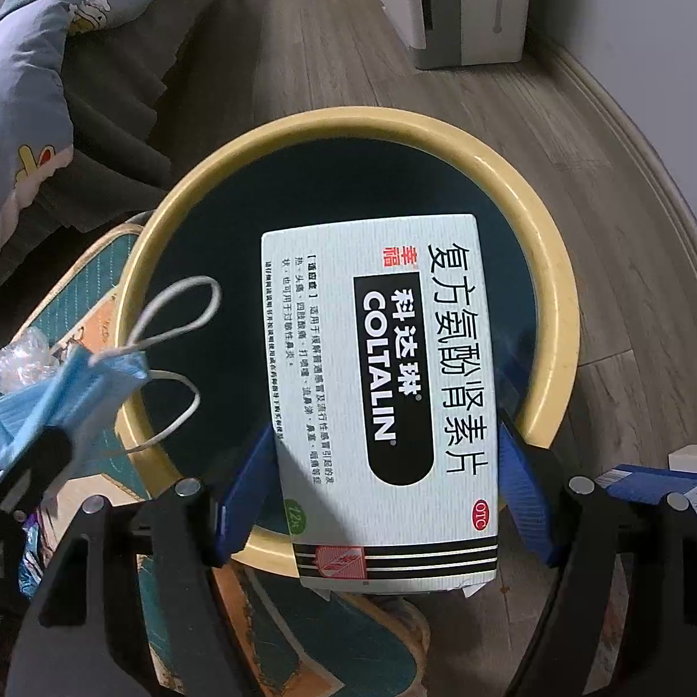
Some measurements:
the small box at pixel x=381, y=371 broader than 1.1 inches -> yes
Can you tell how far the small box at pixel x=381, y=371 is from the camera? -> 4.1 inches
